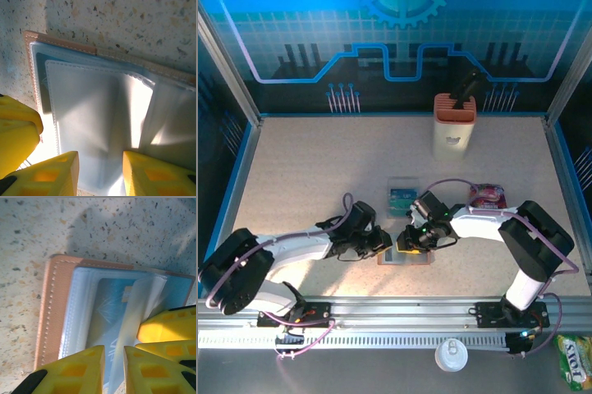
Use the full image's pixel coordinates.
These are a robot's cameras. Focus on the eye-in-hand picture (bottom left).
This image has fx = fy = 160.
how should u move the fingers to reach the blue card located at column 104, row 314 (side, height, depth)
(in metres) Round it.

0.01 m left, 0.01 m up and 0.02 m forward

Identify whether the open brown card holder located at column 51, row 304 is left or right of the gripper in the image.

left

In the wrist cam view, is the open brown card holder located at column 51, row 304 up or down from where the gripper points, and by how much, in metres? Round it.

0.03 m up

